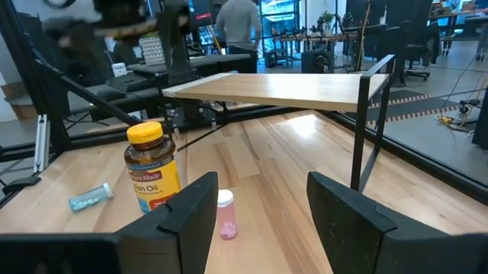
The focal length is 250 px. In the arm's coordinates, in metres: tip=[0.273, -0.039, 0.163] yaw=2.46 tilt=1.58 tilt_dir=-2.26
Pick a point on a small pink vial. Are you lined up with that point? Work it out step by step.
Small pink vial: at (226, 214)
Going straight down, the gripper lands: below the picture
Gap right in the picture ≈ -0.042 m
Gap up in the picture ≈ 0.152 m
Picture right, in the arm's axes = (cos(yaw), sin(yaw)) = (cos(2.46), sin(2.46)) = (-0.777, 0.630)
Picture up, in the arm's axes = (-sin(yaw), cos(yaw)) = (-0.630, -0.777)
Move = gap right × picture right + gap up × picture up = -0.042 × (-0.777, 0.630) + 0.152 × (-0.630, -0.777) = (-0.063, -0.145) m
Goal = tip + move = (0.273, -0.039) + (-0.063, -0.145) = (0.210, -0.184) m
Distance to move = √((-0.063)² + (-0.145)²) = 0.158 m
Lined up (within 0.02 m)? 0.158 ≥ 0.02, so no
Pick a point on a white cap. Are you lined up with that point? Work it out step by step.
White cap: at (226, 196)
Going straight down, the gripper lands: below the picture
Gap right in the picture ≈ -0.040 m
Gap up in the picture ≈ 0.157 m
Picture right, in the arm's axes = (cos(yaw), sin(yaw)) = (cos(2.46), sin(2.46)) = (-0.777, 0.630)
Picture up, in the arm's axes = (-sin(yaw), cos(yaw)) = (-0.630, -0.777)
Move = gap right × picture right + gap up × picture up = -0.040 × (-0.777, 0.630) + 0.157 × (-0.630, -0.777) = (-0.068, -0.147) m
Goal = tip + move = (0.273, -0.039) + (-0.068, -0.147) = (0.205, -0.186) m
Distance to move = √((-0.068)² + (-0.147)²) = 0.162 m
Lined up (within 0.02 m)? 0.162 ≥ 0.02, so no
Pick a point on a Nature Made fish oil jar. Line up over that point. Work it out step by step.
Nature Made fish oil jar: at (149, 153)
Going straight down, the gripper lands: below the picture
Gap right in the picture ≈ -0.134 m
Gap up in the picture ≈ 0.194 m
Picture right, in the arm's axes = (cos(yaw), sin(yaw)) = (cos(2.46), sin(2.46)) = (-0.777, 0.630)
Picture up, in the arm's axes = (-sin(yaw), cos(yaw)) = (-0.630, -0.777)
Move = gap right × picture right + gap up × picture up = -0.134 × (-0.777, 0.630) + 0.194 × (-0.630, -0.777) = (-0.018, -0.235) m
Goal = tip + move = (0.273, -0.039) + (-0.018, -0.235) = (0.255, -0.274) m
Distance to move = √((-0.018)² + (-0.235)²) = 0.236 m
Lined up to begin with (within 0.02 m)? 0.236 ≥ 0.02, so no
